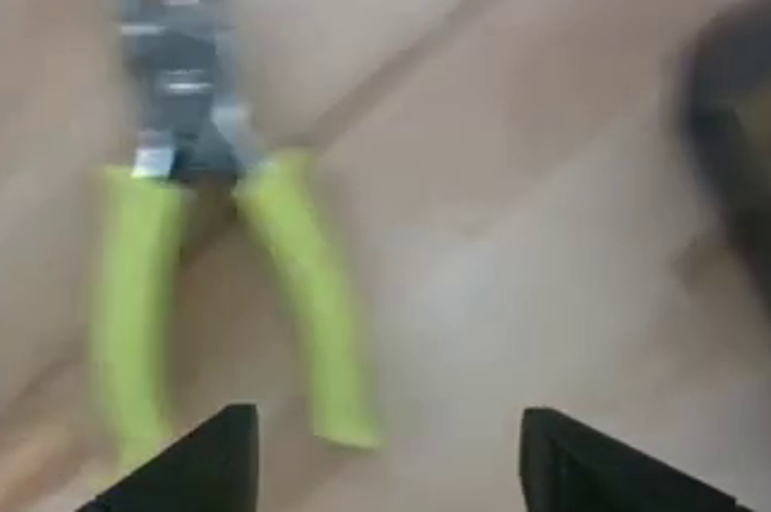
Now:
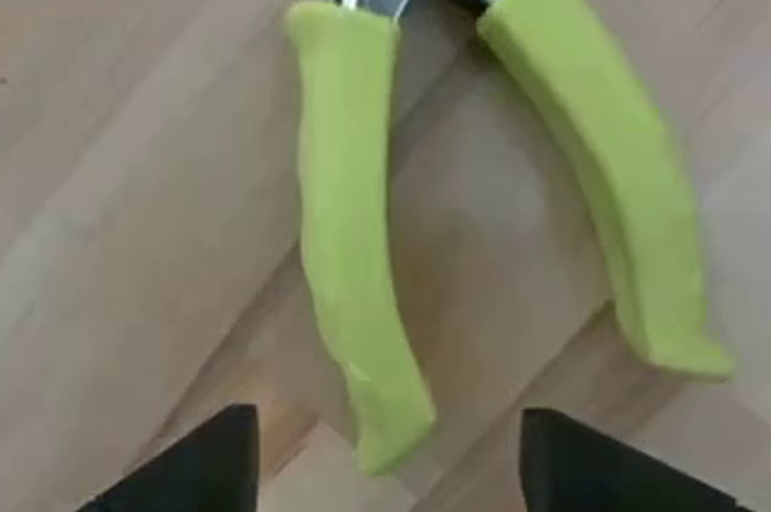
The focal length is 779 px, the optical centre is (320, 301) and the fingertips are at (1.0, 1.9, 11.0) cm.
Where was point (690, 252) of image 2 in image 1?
[358, 366]
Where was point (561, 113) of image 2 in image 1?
[283, 263]
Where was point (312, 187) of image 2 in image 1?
[101, 290]
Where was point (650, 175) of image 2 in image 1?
[338, 312]
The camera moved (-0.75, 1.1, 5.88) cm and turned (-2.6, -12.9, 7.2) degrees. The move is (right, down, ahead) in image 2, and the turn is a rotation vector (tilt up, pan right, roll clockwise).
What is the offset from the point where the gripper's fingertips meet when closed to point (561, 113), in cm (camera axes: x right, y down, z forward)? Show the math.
Same point in image 1: (283, 263)
Lens distortion: small
Without the rotation = (283, 263) rotated by (2.6, 12.9, -7.2) degrees = (453, 220)
Disparity in x = 453 - 561 = -108 px
Pixels from centre = 453 - 320 = 133 px
Depth = (focal length × move right - pixels from centre × move ahead) / disparity = (779 × (-0.75) - 133 × 5.88) / (-108) = (-584.25 - 782.04) / (-108) = -1366.29 / (-108) = 12.7 cm
Right of the camera = (x - centre x) × depth / focal length = (561 - 320) × 12.7 / 779 = 3.9 cm
Down from the camera = (y - centre y) × depth / focal length = (113 - 301) × 12.7 / 779 = -3.1 cm
Offset = (right, down, depth) - fingertips = (3.9, -3.1, 12.7) - (1.0, 1.9, 11.0) = (2.9, -5.0, 1.7) cm
Between the fingers? no
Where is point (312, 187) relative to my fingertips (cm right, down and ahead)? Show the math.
Same point in image 1: (101, 290)
Lens distortion: small
Without the rotation = (101, 290) rotated by (2.6, 12.9, -7.2) degrees = (279, 271)
Disparity in y = 271 - 187 = 84 px
Pixels from centre = 271 - 301 = -30 px
Depth = (focal length × move down - pixels from centre × move ahead) / disparity = (779 × 1.1 - (-30) × 5.88) / 84 = (856.9 - (-176.4)) / 84 = 1033.3 / 84 = 12.3 cm
Right of the camera = (x - centre x) × depth / focal length = (312 - 320) × 12.3 / 779 = -0.1 cm
Down from the camera = (y - centre y) × depth / focal length = (187 - 301) × 12.3 / 779 = -1.8 cm
Offset = (right, down, depth) - fingertips = (-0.1, -1.8, 12.3) - (1.0, 1.9, 11.0) = (-1.1, -3.7, 1.3) cm
Between the fingers? no
